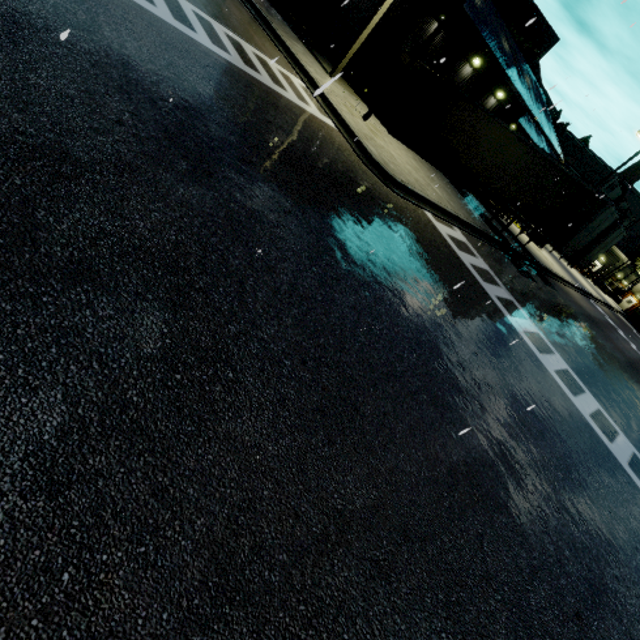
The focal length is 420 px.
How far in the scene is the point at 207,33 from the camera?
416 inches

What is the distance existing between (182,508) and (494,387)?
6898 millimetres

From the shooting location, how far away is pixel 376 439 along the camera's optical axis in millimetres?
4687

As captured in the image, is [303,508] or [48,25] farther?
[48,25]

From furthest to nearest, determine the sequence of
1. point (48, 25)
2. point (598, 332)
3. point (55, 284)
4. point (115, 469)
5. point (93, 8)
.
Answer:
point (598, 332), point (93, 8), point (48, 25), point (55, 284), point (115, 469)

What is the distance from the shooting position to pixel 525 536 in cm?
552

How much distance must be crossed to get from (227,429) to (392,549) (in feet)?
6.16

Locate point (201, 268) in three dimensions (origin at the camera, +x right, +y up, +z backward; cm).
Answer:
(-129, 56, -449)

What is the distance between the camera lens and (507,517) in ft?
18.1

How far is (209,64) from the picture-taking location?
9.09 metres

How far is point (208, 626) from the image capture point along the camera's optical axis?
2478mm

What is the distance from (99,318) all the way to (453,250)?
12.3m

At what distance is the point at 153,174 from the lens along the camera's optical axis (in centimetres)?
499

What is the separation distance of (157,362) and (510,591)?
4.39 metres

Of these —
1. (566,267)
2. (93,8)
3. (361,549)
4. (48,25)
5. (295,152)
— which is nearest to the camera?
(361,549)

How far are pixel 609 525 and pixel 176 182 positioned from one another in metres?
9.13

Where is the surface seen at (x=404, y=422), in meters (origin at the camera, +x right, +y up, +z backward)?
(1.04, -1.28, -5.28)

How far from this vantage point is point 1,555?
205 centimetres

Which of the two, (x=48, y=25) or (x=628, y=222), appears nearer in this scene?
(x=48, y=25)

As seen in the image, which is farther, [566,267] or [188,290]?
[566,267]

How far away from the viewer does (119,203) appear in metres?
4.25

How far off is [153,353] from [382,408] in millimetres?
2864

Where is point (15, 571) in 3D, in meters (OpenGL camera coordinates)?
(-1.52, -1.25, -2.05)
